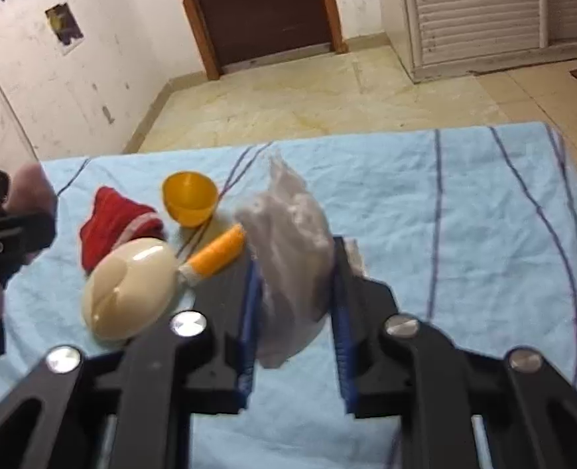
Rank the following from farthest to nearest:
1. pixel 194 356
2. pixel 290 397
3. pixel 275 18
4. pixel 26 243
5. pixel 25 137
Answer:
pixel 275 18 → pixel 25 137 → pixel 290 397 → pixel 26 243 → pixel 194 356

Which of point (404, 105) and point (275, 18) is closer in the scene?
point (404, 105)

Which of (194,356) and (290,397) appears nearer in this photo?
(194,356)

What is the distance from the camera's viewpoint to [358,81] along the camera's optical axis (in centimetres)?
200.5

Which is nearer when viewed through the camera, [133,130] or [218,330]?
[218,330]

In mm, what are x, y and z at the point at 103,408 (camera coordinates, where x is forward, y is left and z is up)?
(70, 36, -36)

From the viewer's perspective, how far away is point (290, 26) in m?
2.255

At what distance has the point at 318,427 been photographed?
178 mm

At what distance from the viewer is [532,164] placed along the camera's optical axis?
0.255 m

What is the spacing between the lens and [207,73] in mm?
2422

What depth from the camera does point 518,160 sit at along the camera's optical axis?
0.854 feet

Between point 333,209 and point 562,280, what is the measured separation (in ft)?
0.521

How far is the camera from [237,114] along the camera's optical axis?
2058mm

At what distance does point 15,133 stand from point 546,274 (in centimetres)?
152.0

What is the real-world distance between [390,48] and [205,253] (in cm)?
234.9

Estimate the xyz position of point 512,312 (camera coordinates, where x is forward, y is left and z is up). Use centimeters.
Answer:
(19.1, -11.7, -4.6)

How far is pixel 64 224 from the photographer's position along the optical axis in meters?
0.346

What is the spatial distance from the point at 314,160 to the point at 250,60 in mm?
2366

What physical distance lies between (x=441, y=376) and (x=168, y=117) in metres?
2.404

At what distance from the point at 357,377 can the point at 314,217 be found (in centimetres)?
5.6

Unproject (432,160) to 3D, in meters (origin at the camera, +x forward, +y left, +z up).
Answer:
(0.281, -0.105, 0.051)

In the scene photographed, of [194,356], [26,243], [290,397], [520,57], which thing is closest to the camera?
[194,356]

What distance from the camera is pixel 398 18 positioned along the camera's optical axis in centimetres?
174.3
